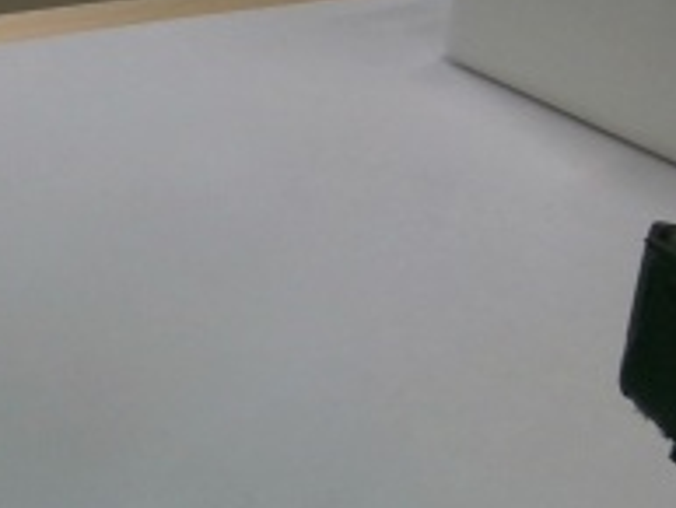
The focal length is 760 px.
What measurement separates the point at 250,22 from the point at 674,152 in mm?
249

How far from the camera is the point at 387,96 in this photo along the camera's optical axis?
1.381 ft

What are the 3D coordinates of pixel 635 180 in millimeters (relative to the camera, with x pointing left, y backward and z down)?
(-137, -390, -36)

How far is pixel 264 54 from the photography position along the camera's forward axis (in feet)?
1.45

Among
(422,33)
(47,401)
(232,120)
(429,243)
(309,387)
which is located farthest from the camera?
(422,33)

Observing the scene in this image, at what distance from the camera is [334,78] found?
1.412ft

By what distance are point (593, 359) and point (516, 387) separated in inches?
1.36

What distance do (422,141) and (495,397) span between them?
166mm

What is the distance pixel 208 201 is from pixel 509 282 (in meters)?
0.12

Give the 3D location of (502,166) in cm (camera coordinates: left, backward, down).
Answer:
(-7.5, -37.8, -4.2)

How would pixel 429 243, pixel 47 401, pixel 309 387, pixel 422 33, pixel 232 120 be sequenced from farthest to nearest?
pixel 422 33, pixel 232 120, pixel 429 243, pixel 309 387, pixel 47 401

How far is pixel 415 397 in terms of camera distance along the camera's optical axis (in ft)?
0.80

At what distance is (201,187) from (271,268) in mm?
58

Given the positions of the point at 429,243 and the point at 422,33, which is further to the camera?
the point at 422,33

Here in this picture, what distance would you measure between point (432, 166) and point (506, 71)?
0.376ft

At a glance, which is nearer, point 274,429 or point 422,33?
point 274,429

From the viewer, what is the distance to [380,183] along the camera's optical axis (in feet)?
1.13

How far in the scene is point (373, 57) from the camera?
0.46 metres

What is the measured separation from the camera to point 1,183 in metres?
0.29

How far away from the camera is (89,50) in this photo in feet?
1.33

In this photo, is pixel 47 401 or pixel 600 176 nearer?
pixel 47 401

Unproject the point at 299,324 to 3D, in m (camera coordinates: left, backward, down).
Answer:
(0.014, -0.260, 0.023)

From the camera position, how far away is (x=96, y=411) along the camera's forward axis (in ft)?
0.69
